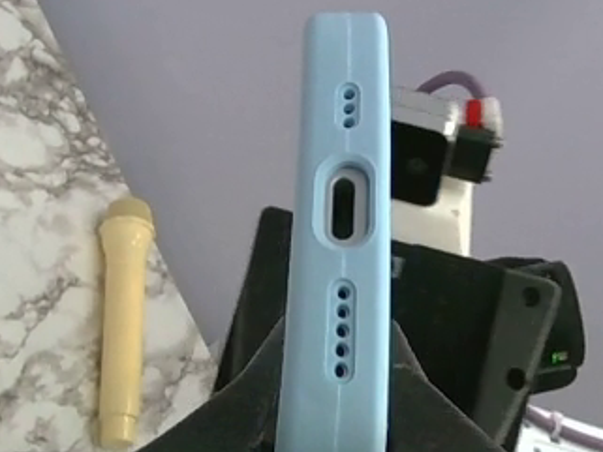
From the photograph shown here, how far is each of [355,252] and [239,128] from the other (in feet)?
2.359

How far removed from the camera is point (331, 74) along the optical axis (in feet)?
0.336

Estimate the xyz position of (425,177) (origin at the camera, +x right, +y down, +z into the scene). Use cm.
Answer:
(5.0, -2.0, 29.5)

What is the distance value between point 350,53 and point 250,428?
52 millimetres

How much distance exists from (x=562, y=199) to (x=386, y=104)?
69.2 cm

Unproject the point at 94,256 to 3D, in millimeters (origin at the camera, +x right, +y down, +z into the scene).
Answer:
(-187, 28, 691)

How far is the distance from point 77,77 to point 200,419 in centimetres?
77.1

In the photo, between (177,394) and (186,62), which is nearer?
(177,394)

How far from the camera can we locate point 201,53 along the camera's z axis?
785 millimetres

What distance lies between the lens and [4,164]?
0.625m

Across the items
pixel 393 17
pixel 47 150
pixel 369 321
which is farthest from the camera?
pixel 393 17

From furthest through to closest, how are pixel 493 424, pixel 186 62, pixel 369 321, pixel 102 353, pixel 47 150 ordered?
pixel 186 62 → pixel 47 150 → pixel 102 353 → pixel 493 424 → pixel 369 321

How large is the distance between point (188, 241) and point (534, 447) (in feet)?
1.654

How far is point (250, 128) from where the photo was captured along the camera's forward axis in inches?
31.28

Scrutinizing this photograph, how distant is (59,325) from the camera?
0.608 meters

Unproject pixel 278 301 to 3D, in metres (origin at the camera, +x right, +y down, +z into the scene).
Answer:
(-0.008, 0.027, 0.265)

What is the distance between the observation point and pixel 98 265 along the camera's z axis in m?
0.690

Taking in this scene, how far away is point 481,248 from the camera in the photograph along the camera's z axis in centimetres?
77.3

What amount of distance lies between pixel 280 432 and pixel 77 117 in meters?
0.718

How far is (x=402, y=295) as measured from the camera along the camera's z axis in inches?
10.99

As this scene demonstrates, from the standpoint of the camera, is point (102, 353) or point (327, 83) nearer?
point (327, 83)

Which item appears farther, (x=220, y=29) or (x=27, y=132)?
(x=220, y=29)

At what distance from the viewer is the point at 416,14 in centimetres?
72.7
